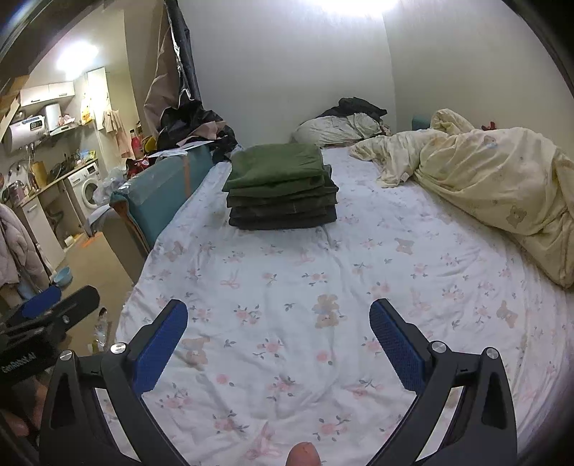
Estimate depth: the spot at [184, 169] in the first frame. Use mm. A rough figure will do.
872 millimeters
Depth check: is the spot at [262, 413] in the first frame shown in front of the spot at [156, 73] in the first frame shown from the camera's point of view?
yes
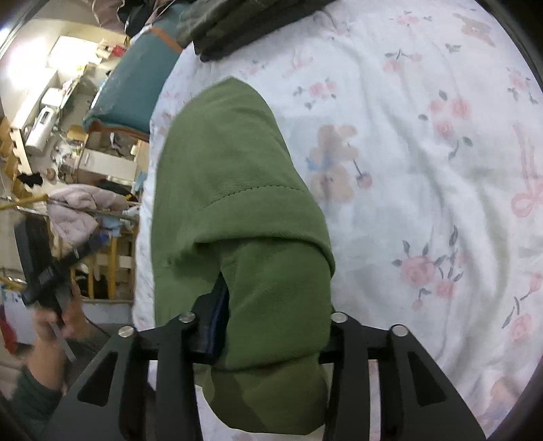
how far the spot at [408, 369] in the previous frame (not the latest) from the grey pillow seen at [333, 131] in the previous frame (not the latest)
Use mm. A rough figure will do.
1556 millimeters
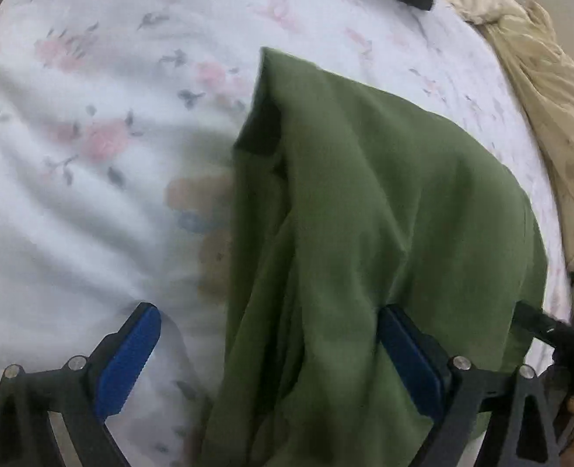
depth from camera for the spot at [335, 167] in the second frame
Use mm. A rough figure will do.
159 millimeters
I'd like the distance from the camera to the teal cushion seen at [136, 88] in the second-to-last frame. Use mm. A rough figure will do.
420 millimeters
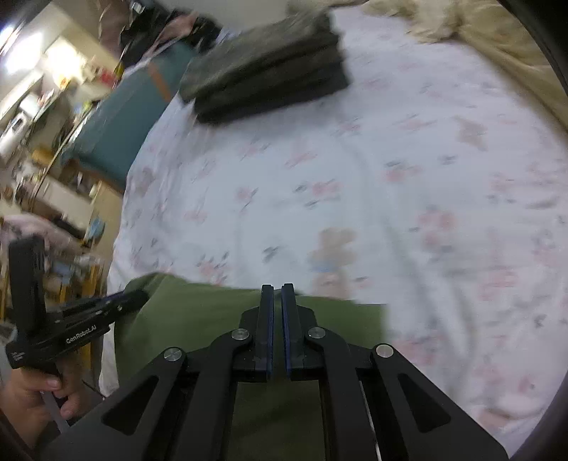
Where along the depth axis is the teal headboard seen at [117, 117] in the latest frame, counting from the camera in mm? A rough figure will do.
411 millimeters
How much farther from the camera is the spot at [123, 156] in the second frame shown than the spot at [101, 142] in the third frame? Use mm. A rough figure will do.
2081 millimeters
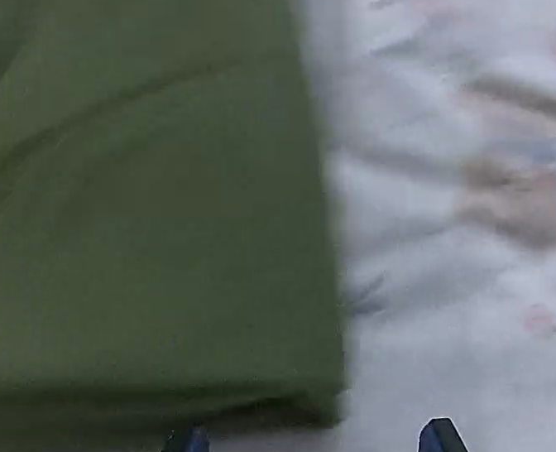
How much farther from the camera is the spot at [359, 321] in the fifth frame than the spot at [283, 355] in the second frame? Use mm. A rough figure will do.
96 millimeters
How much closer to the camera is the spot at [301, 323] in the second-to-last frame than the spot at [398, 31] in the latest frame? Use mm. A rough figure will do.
107 millimeters
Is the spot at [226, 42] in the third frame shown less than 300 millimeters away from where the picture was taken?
yes
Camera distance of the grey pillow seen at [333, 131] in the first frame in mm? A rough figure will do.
1363 millimeters
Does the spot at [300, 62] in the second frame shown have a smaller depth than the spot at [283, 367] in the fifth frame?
no
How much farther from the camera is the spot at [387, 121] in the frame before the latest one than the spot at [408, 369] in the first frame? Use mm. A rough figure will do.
177 millimeters
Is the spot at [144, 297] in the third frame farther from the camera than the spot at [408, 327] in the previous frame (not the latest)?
no
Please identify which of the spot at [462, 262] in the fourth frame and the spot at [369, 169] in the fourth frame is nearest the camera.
the spot at [462, 262] in the fourth frame
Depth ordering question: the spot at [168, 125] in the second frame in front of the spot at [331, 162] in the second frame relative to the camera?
no
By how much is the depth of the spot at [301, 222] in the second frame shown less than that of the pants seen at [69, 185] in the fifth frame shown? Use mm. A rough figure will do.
78 millimeters
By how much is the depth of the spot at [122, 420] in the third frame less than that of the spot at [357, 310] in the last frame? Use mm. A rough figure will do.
81 millimeters
